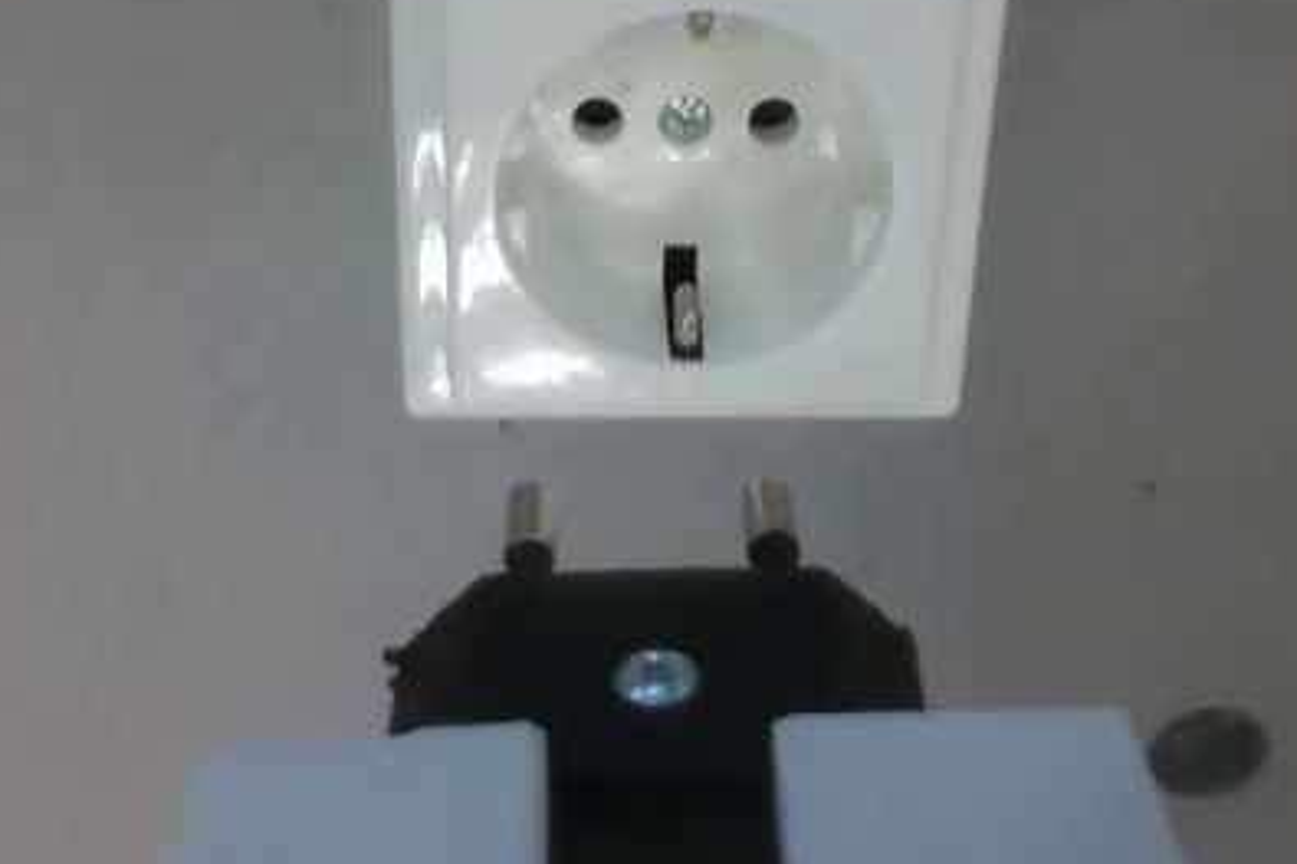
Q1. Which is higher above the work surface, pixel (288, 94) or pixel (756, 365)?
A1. Pixel (756, 365)

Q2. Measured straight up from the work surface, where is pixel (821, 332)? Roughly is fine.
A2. Roughly 5 centimeters

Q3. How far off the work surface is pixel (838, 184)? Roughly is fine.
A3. Roughly 4 centimeters

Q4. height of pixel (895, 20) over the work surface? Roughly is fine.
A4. Roughly 5 centimeters

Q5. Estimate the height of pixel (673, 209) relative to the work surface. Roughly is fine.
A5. Roughly 4 centimeters

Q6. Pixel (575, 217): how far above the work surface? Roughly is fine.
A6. Roughly 4 centimeters

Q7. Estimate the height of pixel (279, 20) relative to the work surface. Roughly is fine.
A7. Roughly 0 centimeters

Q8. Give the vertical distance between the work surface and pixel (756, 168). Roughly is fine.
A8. Roughly 4 centimeters

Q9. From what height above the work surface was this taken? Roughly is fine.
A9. Roughly 23 centimeters

